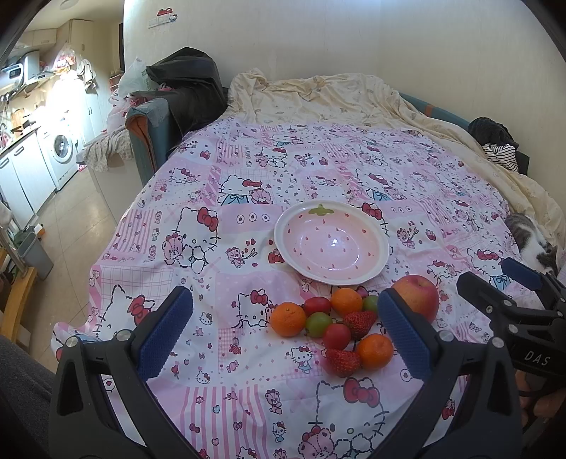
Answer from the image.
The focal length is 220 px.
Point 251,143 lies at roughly 26 in from the camera.
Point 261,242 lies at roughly 14 in from the camera.
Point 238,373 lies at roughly 8 in from the camera.
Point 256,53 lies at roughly 48 in from the camera.
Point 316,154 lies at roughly 24 in from the camera.
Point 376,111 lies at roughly 46 in from the camera.
